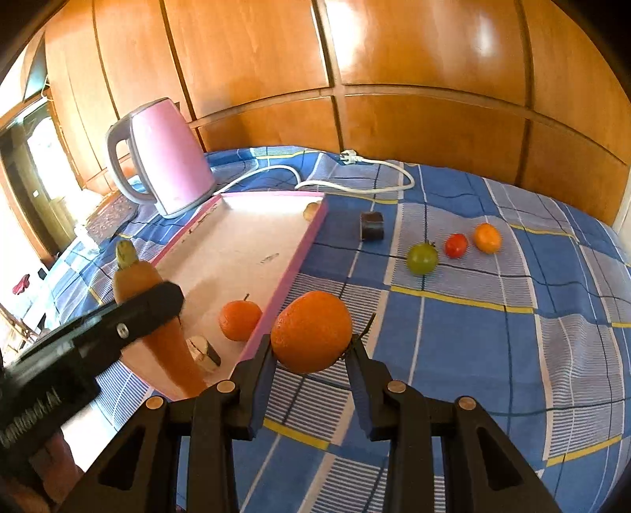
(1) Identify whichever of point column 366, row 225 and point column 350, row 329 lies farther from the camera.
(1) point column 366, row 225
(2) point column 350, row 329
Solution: (1)
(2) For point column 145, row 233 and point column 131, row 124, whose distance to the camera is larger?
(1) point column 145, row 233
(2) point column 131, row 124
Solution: (1)
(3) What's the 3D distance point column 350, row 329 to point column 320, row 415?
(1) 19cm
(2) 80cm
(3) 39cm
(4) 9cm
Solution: (4)
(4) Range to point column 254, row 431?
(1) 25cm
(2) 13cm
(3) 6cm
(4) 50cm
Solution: (3)
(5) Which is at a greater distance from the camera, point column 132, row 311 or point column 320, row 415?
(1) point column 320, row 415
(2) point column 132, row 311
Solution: (1)
